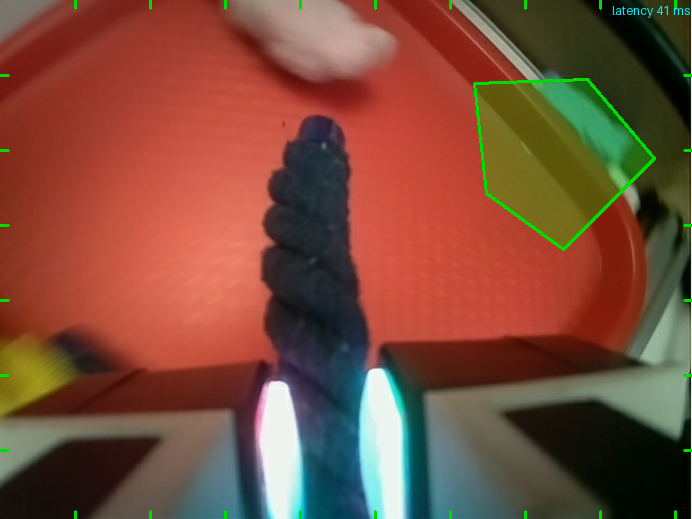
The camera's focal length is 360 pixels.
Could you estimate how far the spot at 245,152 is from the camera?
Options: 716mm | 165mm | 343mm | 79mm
165mm
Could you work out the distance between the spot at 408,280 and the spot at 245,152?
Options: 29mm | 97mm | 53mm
97mm
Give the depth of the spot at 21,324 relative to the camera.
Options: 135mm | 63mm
135mm
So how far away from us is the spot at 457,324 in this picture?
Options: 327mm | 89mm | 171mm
171mm
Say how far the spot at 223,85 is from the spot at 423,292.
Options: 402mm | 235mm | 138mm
138mm
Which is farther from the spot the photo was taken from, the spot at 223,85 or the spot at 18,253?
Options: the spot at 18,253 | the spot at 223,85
the spot at 223,85
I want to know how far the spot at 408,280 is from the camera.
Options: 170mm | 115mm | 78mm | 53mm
170mm
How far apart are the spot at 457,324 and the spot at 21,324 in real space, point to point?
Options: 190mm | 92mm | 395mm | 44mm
190mm
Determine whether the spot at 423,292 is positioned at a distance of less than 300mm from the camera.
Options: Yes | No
Yes
